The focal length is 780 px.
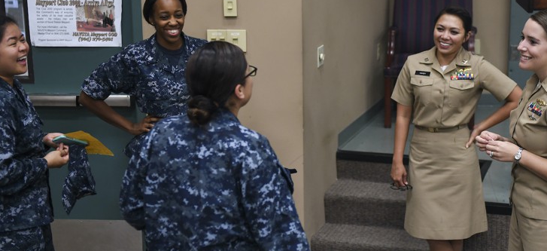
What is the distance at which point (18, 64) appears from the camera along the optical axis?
2.68m

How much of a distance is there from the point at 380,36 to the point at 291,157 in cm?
193

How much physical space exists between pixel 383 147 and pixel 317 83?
744 mm

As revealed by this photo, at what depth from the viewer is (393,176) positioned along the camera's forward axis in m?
3.41

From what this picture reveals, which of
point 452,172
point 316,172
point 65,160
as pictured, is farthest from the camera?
point 316,172

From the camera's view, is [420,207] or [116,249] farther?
[116,249]

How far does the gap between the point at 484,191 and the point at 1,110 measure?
2339 millimetres

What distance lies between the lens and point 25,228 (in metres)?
2.68

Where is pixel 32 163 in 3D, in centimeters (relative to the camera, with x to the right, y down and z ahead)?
(-81, 13, 264)

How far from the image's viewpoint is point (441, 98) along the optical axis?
10.7ft

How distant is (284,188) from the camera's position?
1969mm

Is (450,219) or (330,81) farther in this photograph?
(330,81)

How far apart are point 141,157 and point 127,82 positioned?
4.37 ft

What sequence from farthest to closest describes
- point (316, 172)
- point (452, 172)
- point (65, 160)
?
point (316, 172) → point (452, 172) → point (65, 160)

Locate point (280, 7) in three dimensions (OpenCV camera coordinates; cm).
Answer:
(3, -54, 364)

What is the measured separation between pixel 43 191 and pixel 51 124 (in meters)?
1.31

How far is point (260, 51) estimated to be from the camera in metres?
3.70

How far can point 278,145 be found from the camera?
381 centimetres

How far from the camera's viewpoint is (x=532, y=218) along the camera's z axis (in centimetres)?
271

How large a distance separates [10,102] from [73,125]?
1418 millimetres

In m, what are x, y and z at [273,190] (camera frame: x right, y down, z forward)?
(0.00, 0.16, 1.93)

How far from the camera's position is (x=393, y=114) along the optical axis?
212 inches

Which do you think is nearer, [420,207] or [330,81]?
[420,207]
